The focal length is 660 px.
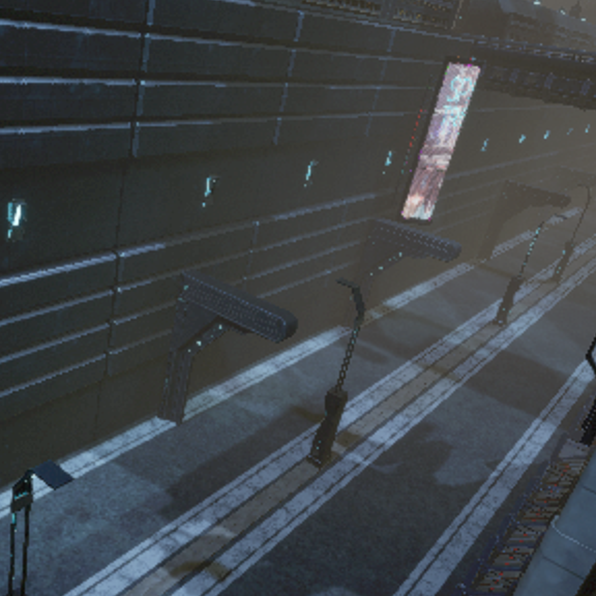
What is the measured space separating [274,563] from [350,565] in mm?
1967

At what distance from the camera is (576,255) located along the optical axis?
51.1 m

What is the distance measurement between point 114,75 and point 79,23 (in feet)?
4.77

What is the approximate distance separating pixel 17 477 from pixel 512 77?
24950 millimetres

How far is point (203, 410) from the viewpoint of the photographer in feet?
70.0

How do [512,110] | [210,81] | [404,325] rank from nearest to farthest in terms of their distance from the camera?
[210,81] → [404,325] → [512,110]

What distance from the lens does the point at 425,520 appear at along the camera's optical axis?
62.5 feet

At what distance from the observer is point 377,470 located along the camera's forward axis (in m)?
20.7

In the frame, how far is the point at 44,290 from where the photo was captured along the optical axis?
14264 mm

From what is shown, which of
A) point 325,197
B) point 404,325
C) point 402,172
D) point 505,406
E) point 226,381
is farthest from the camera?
point 404,325

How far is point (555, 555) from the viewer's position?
45.8ft

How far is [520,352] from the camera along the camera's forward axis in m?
32.1

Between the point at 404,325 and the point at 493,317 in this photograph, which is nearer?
the point at 404,325

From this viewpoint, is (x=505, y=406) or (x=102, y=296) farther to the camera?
(x=505, y=406)

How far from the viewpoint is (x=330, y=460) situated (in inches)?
805

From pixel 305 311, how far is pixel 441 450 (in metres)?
7.68

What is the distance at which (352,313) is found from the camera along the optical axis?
3024cm

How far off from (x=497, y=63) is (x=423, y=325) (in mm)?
11468

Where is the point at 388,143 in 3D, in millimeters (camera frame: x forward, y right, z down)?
(27745, 3238, -5947)

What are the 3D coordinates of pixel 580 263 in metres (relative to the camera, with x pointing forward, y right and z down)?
(48.98, 18.01, -2.02)

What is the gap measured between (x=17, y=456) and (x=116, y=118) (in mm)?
8681

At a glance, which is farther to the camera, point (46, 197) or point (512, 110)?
point (512, 110)

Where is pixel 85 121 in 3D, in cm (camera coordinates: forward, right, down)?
(1391, -459, -380)
